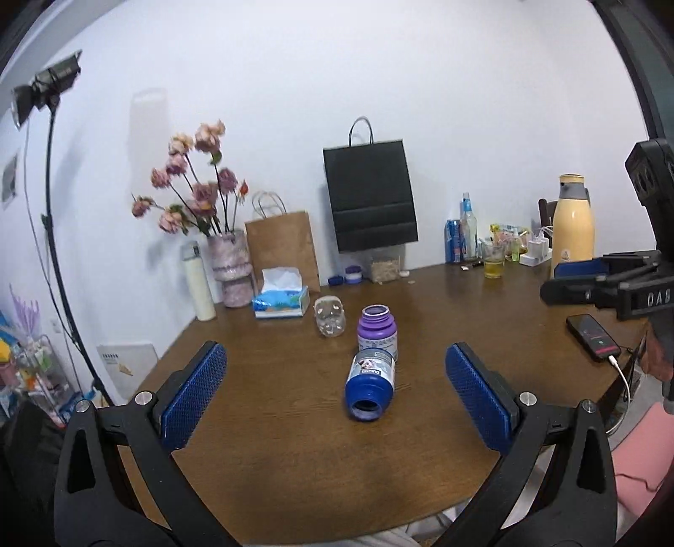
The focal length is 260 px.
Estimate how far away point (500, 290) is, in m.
0.610
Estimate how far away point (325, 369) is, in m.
0.420
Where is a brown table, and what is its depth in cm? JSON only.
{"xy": [295, 442], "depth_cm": 26.6}
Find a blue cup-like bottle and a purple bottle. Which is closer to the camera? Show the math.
Blue cup-like bottle: pixel (371, 385), depth: about 28.4 cm
Purple bottle: pixel (377, 333), depth: about 37.5 cm
Comparison: 28.4 < 37.5
Closer: blue cup-like bottle
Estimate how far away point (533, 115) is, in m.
0.845
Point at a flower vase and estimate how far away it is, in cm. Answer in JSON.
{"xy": [230, 265], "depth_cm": 74.0}
